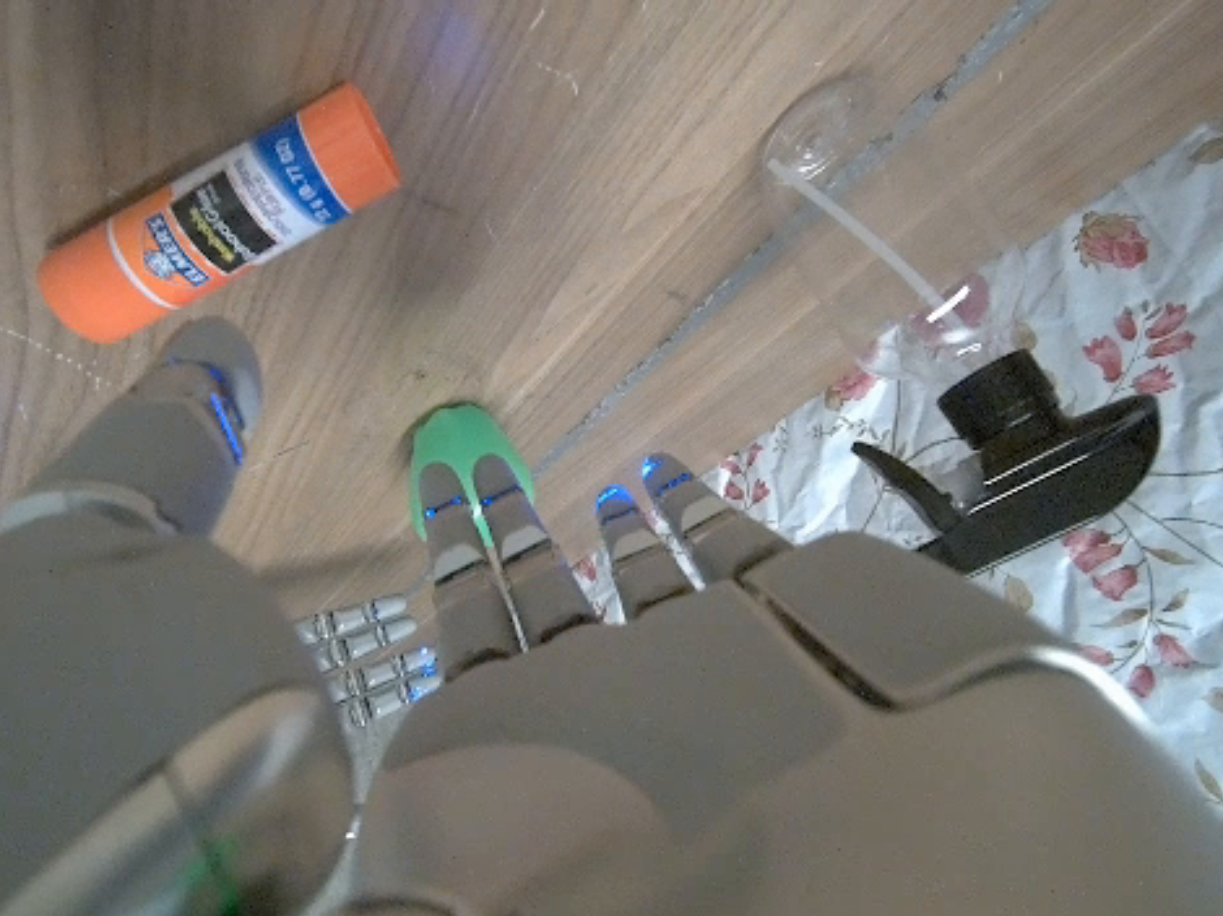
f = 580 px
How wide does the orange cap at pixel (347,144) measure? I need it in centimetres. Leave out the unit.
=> 1.9
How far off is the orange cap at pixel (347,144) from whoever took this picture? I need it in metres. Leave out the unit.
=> 0.158
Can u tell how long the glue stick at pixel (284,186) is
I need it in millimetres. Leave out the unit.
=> 109
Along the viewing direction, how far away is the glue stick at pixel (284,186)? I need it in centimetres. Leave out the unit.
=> 16.0
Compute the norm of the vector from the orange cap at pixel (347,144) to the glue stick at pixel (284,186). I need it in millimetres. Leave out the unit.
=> 20
